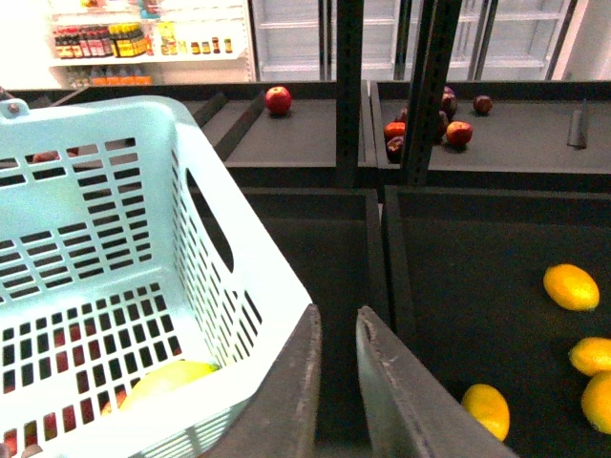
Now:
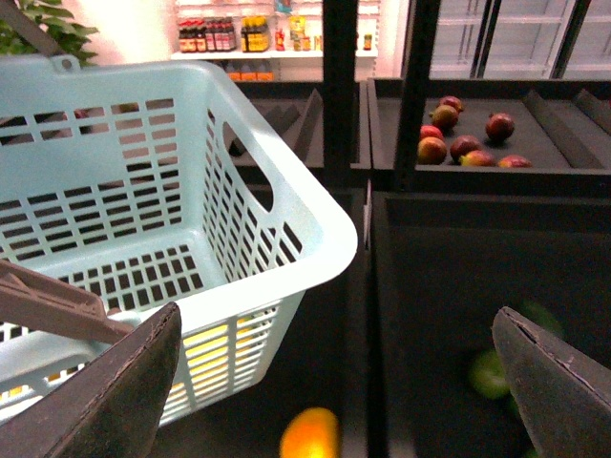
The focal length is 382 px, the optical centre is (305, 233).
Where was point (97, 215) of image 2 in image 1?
[59, 258]
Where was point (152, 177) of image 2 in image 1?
[117, 217]
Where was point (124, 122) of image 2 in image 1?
[82, 164]
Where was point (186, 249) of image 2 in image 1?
[157, 288]
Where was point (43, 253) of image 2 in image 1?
[2, 300]
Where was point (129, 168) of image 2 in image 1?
[91, 210]
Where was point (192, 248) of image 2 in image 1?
[163, 286]
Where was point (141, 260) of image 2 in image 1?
[109, 301]
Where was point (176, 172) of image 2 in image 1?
[142, 210]
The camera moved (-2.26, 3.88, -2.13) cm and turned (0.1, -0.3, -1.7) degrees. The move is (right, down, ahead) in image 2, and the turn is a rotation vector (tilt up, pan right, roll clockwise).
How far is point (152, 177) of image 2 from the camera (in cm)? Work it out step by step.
Same point in image 1: (117, 217)
Lens distortion: small
With the camera's turn undone = (117, 217) rotated by (-0.1, 0.3, 1.7) degrees = (120, 212)
Disparity in y = 212 - 177 = 35 px
Pixels from centre = 212 - 233 = -21 px
Depth = (focal length · move down - pixels from centre · move ahead) / disparity = (382 · 3.88 - (-21) · (-2.13)) / 35 = (1482.16 - 44.73) / 35 = 1437.43 / 35 = 41.1 cm
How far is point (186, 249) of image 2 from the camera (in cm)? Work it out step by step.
Same point in image 1: (157, 288)
Lens distortion: small
With the camera's turn undone = (157, 288) rotated by (-0.1, 0.3, 1.7) degrees = (158, 284)
Disparity in y = 284 - 249 = 35 px
Pixels from centre = 284 - 233 = 51 px
Depth = (focal length · move down - pixels from centre · move ahead) / disparity = (382 · 3.88 - 51 · (-2.13)) / 35 = (1482.16 - (-108.63)) / 35 = 1590.79 / 35 = 45.5 cm
